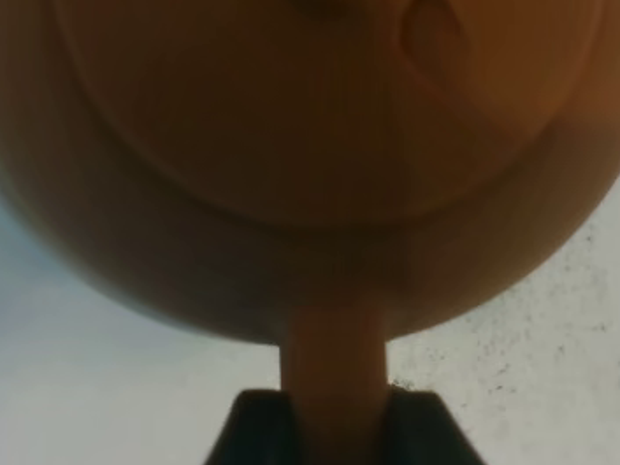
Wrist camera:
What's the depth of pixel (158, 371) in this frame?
18.4 centimetres.

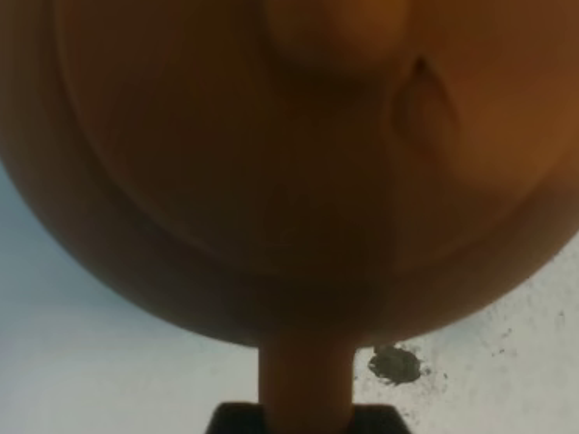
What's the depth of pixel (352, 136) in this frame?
10.0 centimetres.

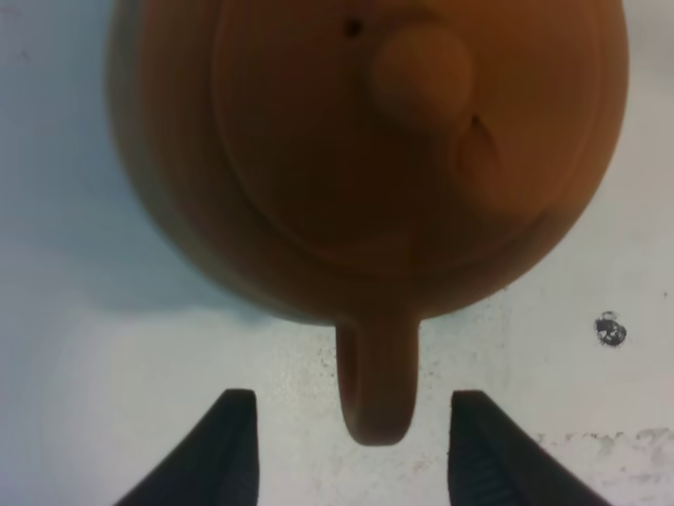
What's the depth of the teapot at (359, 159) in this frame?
8.8 centimetres.

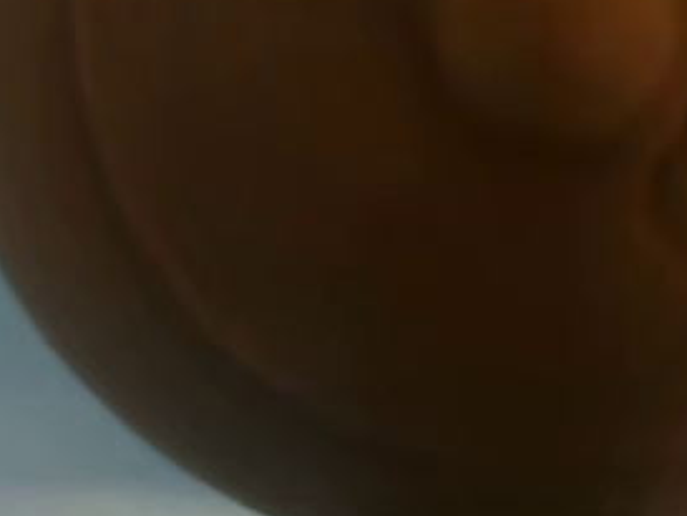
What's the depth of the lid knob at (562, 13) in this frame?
9.4 centimetres.

